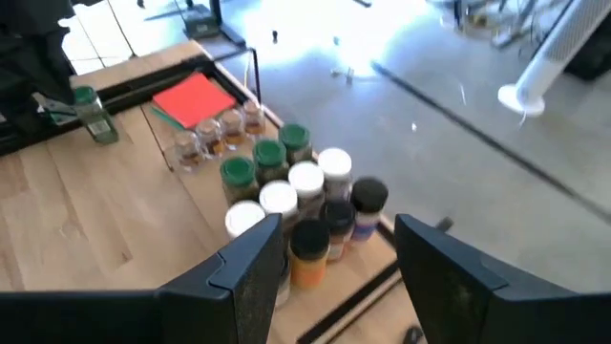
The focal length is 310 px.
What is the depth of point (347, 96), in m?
2.047
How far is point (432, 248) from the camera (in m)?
0.079
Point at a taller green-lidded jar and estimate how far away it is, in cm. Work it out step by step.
Pixel: (293, 135)
Opposite edges: (286, 146), (310, 138)
Size in pixels = sqrt((310 - 286)**2 + (146 - 138)**2) = 25 px
Real size ~ 3.4 cm
Depth = focal length * real size / size in pixels = 310 * 3.4 / 25 = 42.2 cm
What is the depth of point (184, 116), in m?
0.639
